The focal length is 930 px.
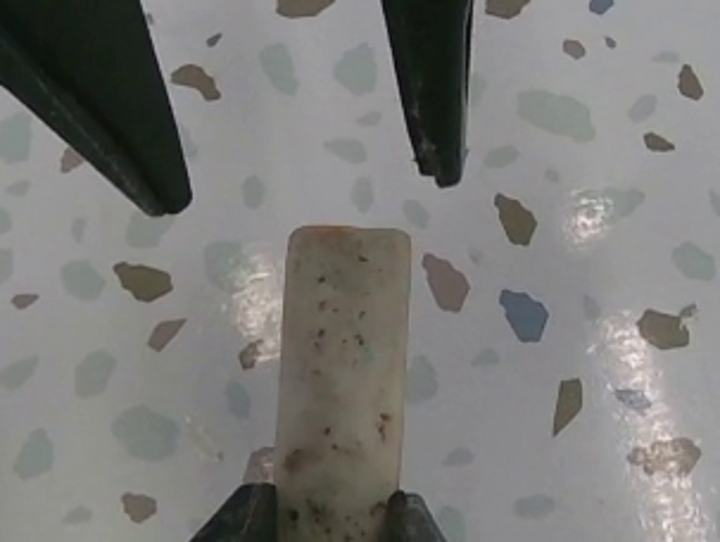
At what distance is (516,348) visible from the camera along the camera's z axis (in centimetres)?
28.1

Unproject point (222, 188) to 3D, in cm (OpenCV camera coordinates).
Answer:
(-4.5, -2.6, 30.9)

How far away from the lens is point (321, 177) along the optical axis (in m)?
0.308

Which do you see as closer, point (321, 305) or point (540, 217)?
point (321, 305)

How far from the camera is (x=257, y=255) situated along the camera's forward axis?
300 mm

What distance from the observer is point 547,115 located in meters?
0.310

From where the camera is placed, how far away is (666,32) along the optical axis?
0.319m

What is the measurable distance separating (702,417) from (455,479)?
0.248 ft

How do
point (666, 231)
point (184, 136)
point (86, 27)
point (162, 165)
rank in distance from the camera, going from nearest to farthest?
point (86, 27), point (162, 165), point (666, 231), point (184, 136)

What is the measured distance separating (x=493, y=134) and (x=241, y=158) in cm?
8.3

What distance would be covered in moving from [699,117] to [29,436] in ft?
0.775

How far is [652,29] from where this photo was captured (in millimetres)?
319

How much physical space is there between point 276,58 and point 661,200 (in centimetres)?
13.8

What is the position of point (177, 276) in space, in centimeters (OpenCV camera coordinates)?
(-5.8, 0.2, 29.9)

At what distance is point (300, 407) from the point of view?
5.79 inches

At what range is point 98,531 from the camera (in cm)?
27.0
